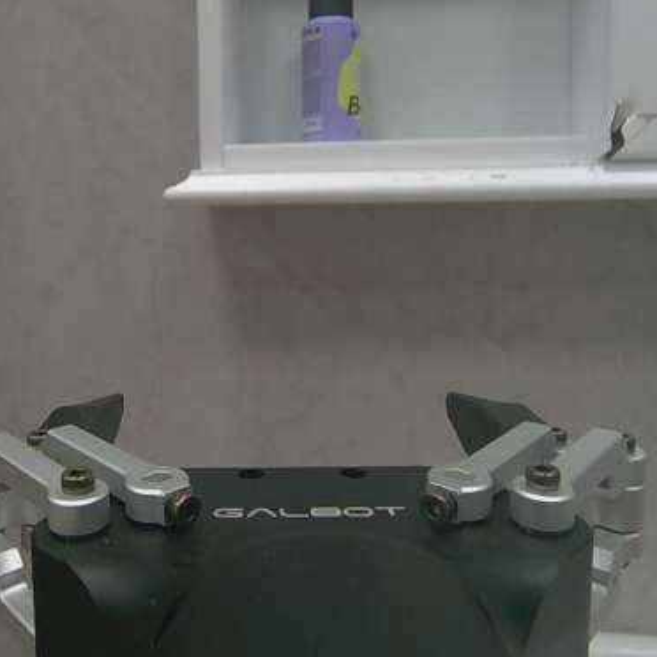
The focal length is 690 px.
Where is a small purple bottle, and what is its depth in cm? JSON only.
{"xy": [331, 52], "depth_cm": 49.9}
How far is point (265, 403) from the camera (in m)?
0.608
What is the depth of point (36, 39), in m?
0.589
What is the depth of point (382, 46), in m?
0.564
